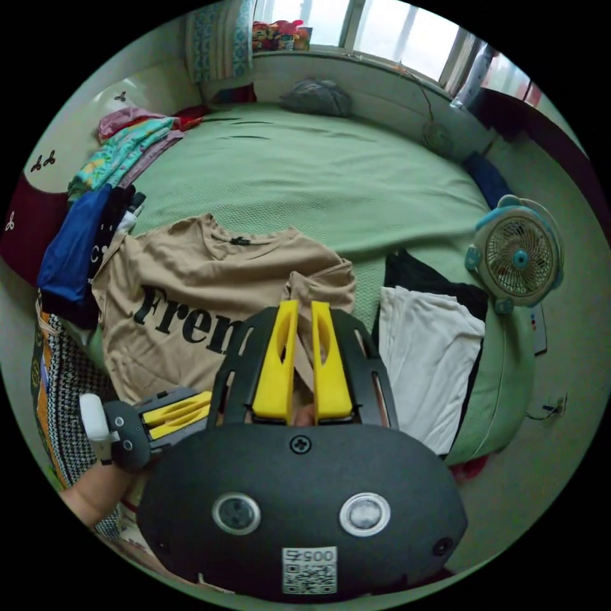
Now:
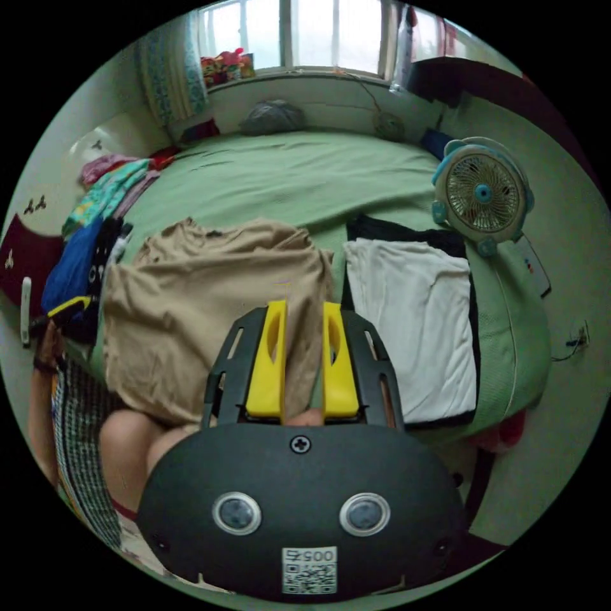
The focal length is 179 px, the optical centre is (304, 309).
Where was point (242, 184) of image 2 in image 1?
[276, 172]
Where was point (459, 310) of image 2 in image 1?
[463, 370]
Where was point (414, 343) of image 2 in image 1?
[419, 398]
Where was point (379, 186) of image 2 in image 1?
[421, 212]
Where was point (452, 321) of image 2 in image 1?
[454, 378]
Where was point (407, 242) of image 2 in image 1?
[439, 295]
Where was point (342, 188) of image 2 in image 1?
[386, 207]
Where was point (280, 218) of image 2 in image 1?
[317, 234]
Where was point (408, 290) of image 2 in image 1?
[428, 348]
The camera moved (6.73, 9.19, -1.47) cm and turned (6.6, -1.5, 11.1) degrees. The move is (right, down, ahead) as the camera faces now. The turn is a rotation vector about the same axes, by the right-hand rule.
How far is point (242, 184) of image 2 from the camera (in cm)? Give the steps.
In image 1: (276, 172)
Lens distortion: too large to triangulate
Depth ~ 48.9 cm
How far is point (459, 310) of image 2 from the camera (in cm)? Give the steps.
In image 1: (463, 370)
Lens distortion: too large to triangulate
Depth ~ 27.7 cm
